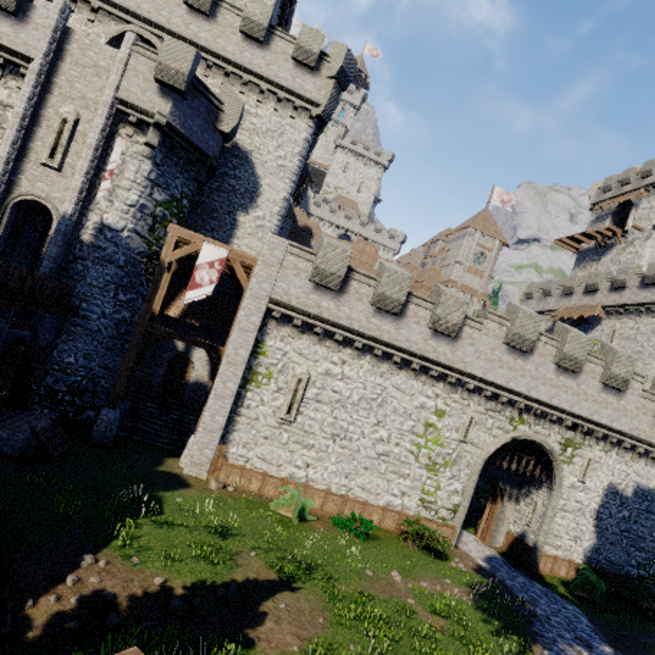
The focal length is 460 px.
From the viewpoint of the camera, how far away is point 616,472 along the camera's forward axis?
24.8 m

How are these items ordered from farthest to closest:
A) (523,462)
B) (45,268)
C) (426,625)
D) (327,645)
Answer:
1. (523,462)
2. (45,268)
3. (426,625)
4. (327,645)

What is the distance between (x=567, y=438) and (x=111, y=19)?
32066 millimetres

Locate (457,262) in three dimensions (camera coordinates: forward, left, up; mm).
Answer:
(67391, -18497, 8938)

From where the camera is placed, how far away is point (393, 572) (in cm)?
1619

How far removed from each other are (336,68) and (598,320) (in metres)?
32.4

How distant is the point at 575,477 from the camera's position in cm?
2407

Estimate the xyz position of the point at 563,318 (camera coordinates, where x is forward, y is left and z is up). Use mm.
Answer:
(45358, -22844, 615)

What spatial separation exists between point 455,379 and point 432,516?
22.4 feet

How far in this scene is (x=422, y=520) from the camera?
21686 millimetres

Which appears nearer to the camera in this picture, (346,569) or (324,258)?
(346,569)

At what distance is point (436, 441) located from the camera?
72.9 ft

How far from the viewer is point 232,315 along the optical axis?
2526cm

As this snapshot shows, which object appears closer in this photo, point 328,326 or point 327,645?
point 327,645

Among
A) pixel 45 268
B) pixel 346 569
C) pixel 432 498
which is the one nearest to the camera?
pixel 346 569

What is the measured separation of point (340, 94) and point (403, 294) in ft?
45.9

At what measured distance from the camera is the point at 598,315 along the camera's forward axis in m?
42.4

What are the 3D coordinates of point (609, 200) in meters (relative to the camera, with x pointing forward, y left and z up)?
(55.28, -32.51, 14.31)

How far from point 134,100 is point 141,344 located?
35.0ft

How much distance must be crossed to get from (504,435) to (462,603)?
9947 mm

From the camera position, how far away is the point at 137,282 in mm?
22109

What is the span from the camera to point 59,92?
20.4 m

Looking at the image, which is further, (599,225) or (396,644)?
(599,225)
